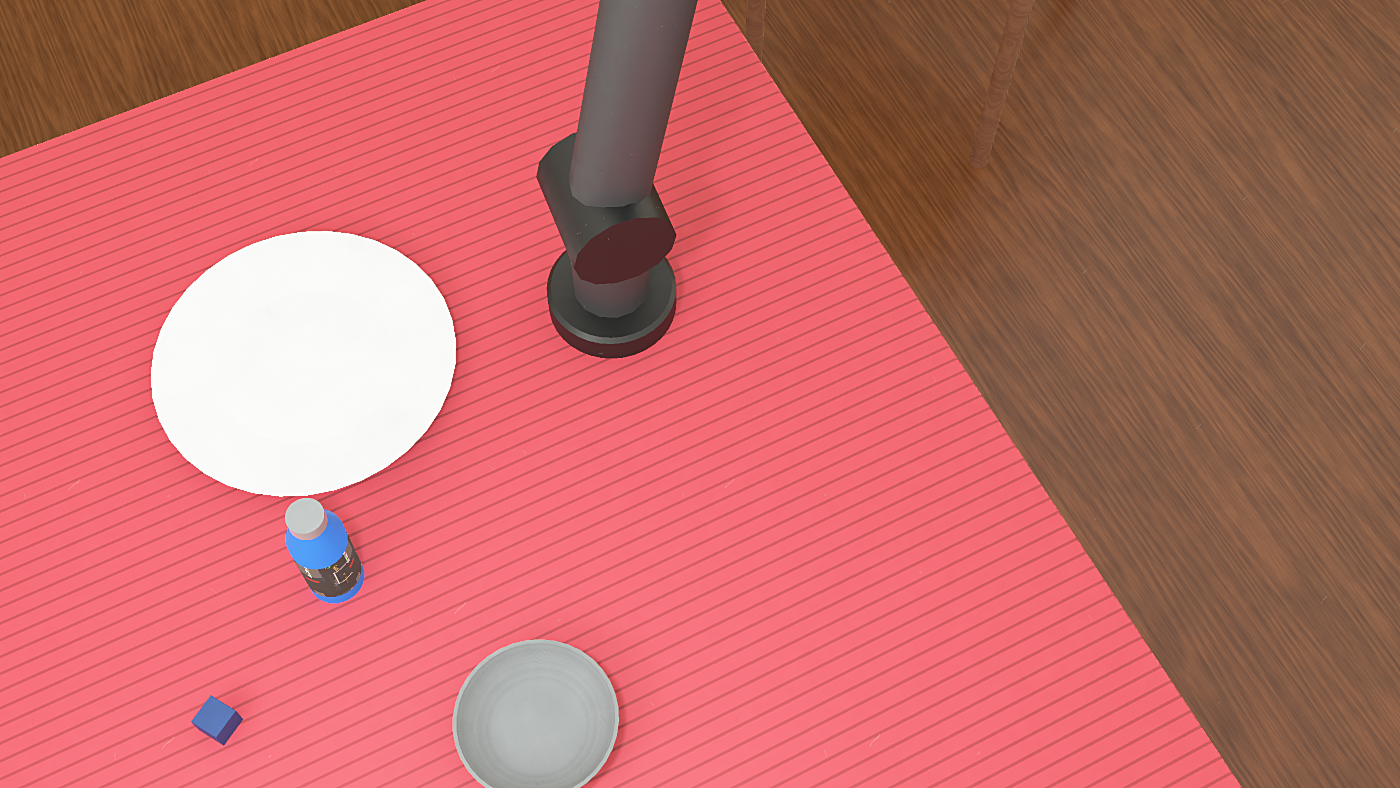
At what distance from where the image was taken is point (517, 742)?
1.288 metres

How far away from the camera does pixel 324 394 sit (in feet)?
4.693

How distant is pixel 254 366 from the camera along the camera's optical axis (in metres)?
1.443

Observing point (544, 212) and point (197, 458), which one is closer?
point (197, 458)

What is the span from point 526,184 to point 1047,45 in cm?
125.7

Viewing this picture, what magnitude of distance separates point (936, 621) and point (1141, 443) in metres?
0.957

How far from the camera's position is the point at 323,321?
1465 millimetres

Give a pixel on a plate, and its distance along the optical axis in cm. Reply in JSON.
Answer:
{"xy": [303, 363], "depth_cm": 144.5}

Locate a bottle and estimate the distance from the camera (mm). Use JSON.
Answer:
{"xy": [323, 551], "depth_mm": 1259}

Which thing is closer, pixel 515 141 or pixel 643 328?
pixel 643 328

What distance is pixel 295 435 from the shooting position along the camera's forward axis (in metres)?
1.411

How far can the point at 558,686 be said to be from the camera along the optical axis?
1.309 metres

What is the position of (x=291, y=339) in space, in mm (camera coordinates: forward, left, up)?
(1456, 370, 49)

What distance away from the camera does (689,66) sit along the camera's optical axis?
5.283 ft

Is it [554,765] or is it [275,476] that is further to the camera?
[275,476]

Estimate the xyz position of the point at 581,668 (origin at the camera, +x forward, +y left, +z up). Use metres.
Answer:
(1.302, 0.096, -0.222)

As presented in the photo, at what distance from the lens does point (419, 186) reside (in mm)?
1540

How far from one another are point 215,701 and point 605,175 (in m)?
0.519

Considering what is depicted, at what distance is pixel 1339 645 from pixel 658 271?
3.748ft
